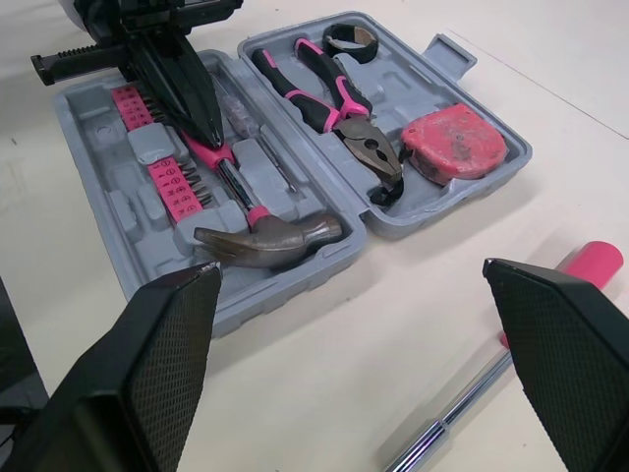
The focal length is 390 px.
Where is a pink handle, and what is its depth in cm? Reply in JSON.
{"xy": [597, 263], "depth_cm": 19.8}
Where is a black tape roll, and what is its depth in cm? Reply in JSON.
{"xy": [341, 31], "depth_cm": 32.1}
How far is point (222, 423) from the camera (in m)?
0.162
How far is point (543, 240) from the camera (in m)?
0.223
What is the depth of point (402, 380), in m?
0.176
